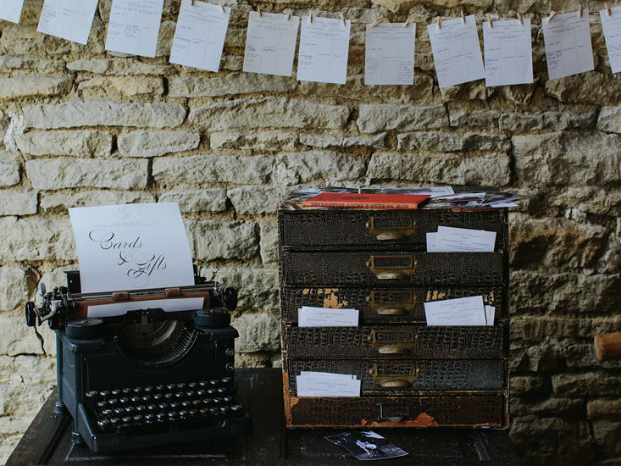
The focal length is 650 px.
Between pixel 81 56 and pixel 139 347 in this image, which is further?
pixel 81 56

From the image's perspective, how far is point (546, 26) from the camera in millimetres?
2162

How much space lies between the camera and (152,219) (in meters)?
1.70

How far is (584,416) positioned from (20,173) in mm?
2166

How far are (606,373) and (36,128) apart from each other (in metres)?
2.17

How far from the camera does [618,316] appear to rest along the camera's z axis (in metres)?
2.30

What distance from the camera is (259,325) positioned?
229 cm

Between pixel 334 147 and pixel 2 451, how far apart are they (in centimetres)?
158

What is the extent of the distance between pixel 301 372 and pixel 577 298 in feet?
3.84

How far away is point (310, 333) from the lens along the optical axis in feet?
5.32

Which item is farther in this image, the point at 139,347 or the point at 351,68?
the point at 351,68

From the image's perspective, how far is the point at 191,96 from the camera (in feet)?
7.21

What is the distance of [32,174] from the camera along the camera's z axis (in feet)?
7.23

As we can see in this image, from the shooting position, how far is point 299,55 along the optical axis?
7.09ft

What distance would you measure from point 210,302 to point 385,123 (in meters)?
0.93

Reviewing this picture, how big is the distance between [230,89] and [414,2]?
0.69 metres

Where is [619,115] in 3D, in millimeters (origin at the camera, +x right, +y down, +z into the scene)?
(1066, -404, 2218)

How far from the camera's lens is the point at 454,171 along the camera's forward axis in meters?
2.23

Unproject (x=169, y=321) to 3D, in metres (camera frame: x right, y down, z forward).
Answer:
(-0.36, 0.23, 1.68)

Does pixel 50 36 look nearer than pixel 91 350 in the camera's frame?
No

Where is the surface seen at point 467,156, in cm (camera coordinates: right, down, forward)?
(54, -27, 223)
